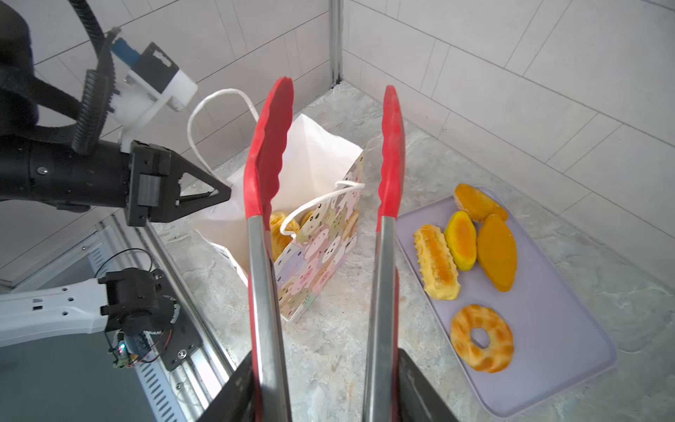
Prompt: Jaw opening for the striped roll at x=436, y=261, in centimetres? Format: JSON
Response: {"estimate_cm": 6.6}

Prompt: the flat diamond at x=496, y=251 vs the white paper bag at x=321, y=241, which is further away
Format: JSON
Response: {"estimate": "flat diamond"}

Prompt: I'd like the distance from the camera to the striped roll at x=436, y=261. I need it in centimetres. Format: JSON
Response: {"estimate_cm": 46.3}

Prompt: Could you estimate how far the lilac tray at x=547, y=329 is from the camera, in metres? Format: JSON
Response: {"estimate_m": 0.441}

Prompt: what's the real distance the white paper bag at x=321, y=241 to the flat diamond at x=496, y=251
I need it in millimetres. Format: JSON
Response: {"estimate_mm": 370}

